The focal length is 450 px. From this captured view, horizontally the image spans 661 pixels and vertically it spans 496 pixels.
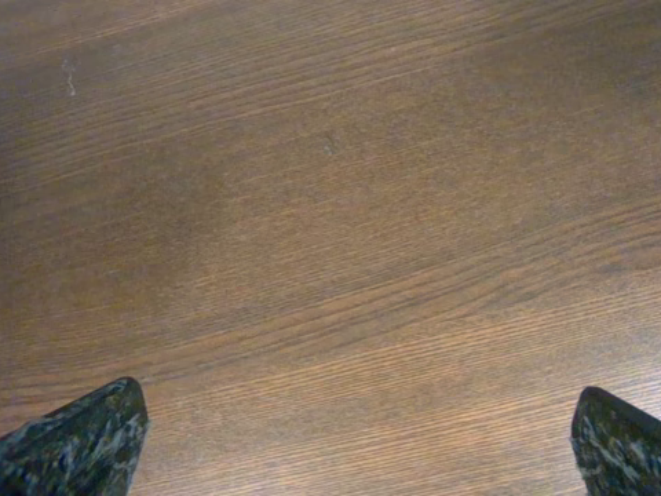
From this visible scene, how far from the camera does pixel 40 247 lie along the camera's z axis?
0.342m

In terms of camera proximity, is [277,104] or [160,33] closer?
[277,104]

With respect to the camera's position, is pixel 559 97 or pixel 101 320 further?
pixel 101 320

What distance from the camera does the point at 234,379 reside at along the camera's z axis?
0.294 metres

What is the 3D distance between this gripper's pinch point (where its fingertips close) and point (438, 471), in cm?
19.9

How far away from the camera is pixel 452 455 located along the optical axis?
0.849 ft

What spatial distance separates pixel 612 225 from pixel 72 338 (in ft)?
1.199

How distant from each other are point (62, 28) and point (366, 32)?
9.71 inches

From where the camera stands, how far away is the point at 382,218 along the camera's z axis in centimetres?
29.2

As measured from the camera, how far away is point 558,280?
26.2cm

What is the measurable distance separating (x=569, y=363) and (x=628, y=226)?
0.301ft

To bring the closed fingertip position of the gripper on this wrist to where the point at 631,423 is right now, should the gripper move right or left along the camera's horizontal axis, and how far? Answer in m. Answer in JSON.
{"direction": "right", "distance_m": 0.046}

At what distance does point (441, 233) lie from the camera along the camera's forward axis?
28.2 centimetres

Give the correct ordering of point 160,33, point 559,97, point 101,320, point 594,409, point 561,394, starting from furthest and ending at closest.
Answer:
point 160,33 > point 101,320 > point 559,97 > point 561,394 > point 594,409

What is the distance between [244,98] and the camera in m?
0.329

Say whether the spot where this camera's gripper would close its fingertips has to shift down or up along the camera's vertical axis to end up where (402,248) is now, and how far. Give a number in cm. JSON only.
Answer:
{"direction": "up", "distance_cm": 3.3}

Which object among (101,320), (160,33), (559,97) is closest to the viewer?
(559,97)

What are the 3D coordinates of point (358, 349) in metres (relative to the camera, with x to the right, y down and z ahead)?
(0.018, 0.064, 0.281)

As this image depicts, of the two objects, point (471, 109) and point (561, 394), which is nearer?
point (561, 394)

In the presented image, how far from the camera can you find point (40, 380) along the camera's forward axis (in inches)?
12.70

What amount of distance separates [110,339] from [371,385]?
18.1 cm

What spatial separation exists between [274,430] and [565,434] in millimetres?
175

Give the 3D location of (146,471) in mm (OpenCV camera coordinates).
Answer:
(-117, 144, 296)

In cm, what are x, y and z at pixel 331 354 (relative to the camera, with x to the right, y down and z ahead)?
(0.1, 6.7, 28.4)

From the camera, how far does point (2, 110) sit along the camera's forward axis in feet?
1.217

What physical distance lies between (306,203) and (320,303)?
0.068 metres

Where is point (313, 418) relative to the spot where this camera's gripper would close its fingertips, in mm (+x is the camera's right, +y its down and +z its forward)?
(-17, 72, 185)
